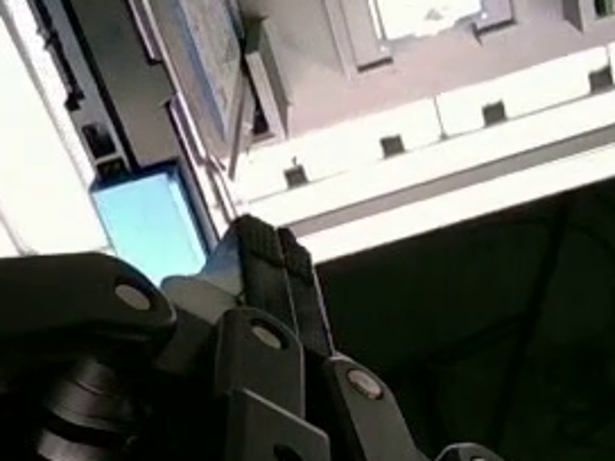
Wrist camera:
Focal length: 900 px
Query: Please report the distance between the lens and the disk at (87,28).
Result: Its depth is about 18 cm.
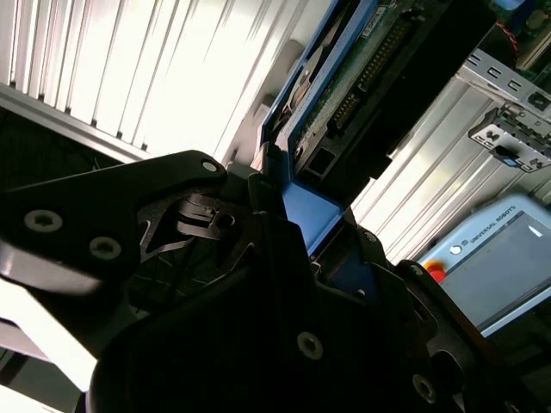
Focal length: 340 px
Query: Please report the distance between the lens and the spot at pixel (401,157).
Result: Its depth is about 50 cm.
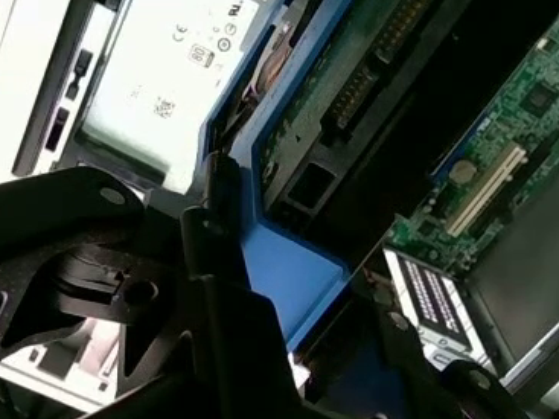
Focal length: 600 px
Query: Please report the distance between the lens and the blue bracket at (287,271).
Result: Its depth is about 14 cm.
